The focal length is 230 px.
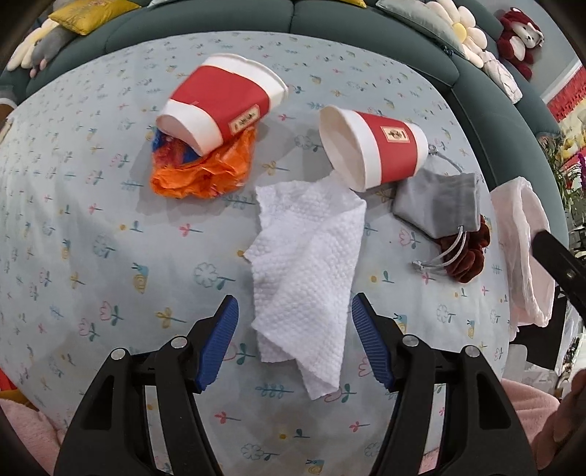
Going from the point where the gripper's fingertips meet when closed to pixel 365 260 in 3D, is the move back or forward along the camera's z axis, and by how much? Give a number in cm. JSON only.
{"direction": "forward", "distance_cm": 3.2}

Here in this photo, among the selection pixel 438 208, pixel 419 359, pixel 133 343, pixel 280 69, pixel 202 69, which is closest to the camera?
pixel 419 359

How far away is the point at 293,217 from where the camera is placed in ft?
0.53

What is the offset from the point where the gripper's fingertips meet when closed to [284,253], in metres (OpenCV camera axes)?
(-0.005, -0.025, 0.015)

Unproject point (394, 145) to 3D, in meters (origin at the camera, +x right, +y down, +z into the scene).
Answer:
(0.078, -0.071, 0.151)

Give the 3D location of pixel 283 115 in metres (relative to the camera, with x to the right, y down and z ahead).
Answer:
(-0.010, -0.118, 0.195)

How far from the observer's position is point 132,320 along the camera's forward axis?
12.0cm

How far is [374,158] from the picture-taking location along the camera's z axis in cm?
14.3

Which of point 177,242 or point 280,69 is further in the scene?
point 280,69

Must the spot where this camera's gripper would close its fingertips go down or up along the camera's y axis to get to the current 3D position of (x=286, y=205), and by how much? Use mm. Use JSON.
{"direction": "up", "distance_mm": 59}

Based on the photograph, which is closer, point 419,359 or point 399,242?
point 419,359

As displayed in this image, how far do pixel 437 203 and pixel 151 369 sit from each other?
0.793ft

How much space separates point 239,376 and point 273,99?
0.664ft

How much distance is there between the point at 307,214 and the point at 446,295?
14.6 centimetres

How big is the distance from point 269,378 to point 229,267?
0.08 metres

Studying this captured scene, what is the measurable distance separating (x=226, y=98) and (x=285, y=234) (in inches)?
4.17

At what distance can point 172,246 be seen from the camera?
141mm

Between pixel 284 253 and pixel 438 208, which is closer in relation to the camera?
pixel 284 253

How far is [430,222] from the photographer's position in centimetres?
18.2

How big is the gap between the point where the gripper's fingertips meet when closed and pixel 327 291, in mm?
21

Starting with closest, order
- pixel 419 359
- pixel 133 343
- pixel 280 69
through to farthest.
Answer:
pixel 419 359, pixel 133 343, pixel 280 69

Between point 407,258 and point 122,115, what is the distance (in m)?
0.32

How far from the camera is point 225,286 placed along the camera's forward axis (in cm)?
14.0

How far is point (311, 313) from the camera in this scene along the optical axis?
12.7cm

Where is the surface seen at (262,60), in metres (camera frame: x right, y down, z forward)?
(-0.040, -0.230, 0.224)

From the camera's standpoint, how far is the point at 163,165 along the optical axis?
14.2 centimetres

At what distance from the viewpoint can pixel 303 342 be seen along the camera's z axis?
0.12 meters
